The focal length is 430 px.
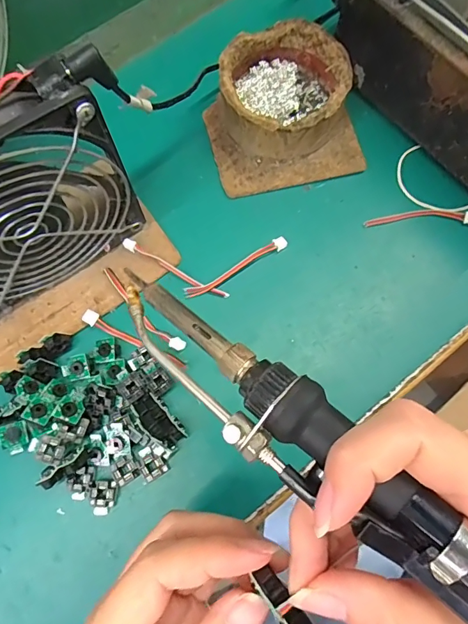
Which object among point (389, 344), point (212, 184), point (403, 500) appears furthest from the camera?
point (212, 184)

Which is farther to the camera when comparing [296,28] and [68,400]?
[296,28]

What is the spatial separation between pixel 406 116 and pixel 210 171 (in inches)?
5.57

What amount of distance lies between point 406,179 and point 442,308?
9.5 centimetres

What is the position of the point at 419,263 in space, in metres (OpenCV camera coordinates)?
(0.125, -0.033, 0.286)

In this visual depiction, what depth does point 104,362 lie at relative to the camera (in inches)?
10.23

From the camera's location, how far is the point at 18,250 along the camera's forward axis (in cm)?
22.4

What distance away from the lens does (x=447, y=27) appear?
0.805 feet

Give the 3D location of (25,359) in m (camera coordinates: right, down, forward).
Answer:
(-0.124, 0.028, 0.253)

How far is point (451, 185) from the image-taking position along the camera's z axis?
299mm

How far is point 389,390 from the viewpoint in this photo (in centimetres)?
26.3

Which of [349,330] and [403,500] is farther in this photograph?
[349,330]

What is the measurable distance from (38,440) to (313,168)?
24.7 cm

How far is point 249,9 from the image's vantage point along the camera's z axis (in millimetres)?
337

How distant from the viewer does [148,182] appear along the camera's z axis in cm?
29.8

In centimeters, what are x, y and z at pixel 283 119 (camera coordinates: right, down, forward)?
(3.5, -13.7, 30.3)

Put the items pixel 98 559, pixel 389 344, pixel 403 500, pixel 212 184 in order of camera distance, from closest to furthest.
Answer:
pixel 403 500
pixel 98 559
pixel 389 344
pixel 212 184

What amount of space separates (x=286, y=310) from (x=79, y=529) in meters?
0.18

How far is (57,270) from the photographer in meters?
0.26

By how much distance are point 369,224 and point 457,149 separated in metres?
0.07

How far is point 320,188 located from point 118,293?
157mm

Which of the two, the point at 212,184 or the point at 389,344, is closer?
the point at 389,344

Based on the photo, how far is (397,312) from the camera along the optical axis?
27.6 cm
